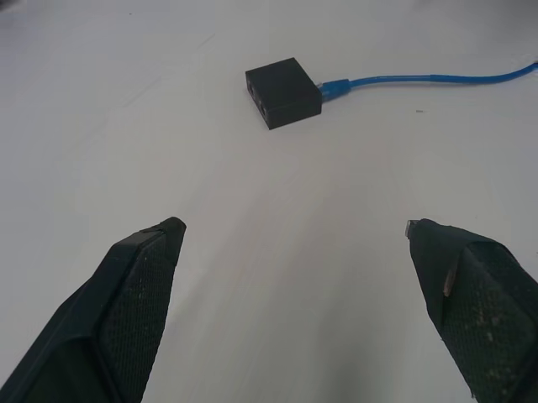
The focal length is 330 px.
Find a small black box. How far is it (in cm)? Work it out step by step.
Position in the image: (287, 96)
Edge pixels: (254, 102), (312, 82)
Apparent size = sqrt((312 - 254)^2 + (102 - 82)^2) = 61 px
True size: about 4.6 cm
Depth = focal length * true size / apparent size = 330 * 4.6 / 61 = 24.9 cm
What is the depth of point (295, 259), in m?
0.186
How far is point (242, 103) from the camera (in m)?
0.269
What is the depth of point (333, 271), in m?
0.175
